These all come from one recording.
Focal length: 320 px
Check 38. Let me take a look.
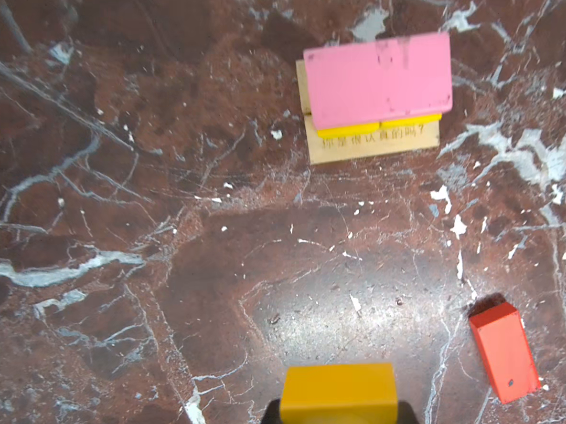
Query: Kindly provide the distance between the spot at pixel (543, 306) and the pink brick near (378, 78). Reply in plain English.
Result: Going straight from the spot at pixel (543, 306) to the pink brick near (378, 78) covers 18.8 centimeters.
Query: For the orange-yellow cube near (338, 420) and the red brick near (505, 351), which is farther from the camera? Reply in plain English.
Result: Of the orange-yellow cube near (338, 420) and the red brick near (505, 351), the camera is farther from the red brick.
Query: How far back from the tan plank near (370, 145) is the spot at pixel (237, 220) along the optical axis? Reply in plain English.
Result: Seen from the camera, the spot at pixel (237, 220) lies further off than the tan plank near (370, 145) by about 3.4 centimeters.
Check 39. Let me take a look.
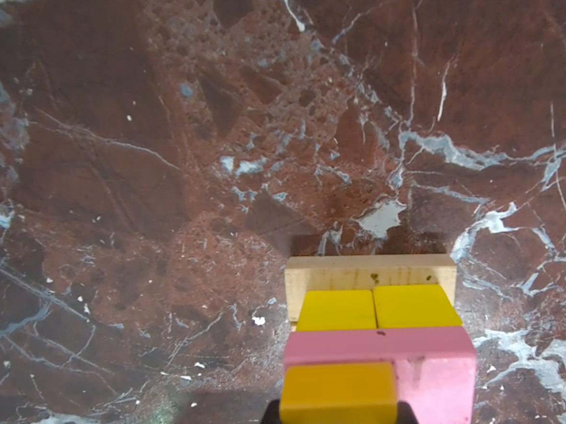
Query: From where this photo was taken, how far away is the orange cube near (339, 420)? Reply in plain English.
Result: Looking through the camera, the orange cube near (339, 420) is about 8.0 centimeters away.
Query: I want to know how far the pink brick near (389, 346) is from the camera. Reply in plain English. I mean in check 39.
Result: From the lens, the pink brick near (389, 346) is about 9.5 centimeters away.
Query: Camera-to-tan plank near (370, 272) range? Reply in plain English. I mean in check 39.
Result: The distance between the lens and the tan plank near (370, 272) is 13.3 centimeters.
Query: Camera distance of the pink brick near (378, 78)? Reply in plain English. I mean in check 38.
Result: By my estimate, the pink brick near (378, 78) is 13.4 centimeters from the camera.
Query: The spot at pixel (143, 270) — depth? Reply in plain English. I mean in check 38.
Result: The distance between the camera and the spot at pixel (143, 270) comes out to 23.1 centimeters.
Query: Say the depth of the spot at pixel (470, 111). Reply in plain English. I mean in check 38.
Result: The depth of the spot at pixel (470, 111) is 18.1 centimeters.
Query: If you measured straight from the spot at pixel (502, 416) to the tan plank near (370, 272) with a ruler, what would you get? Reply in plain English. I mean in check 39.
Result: The direct distance between the spot at pixel (502, 416) and the tan plank near (370, 272) works out to 12.0 centimeters.
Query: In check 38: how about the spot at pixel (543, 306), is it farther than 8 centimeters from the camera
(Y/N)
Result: Y
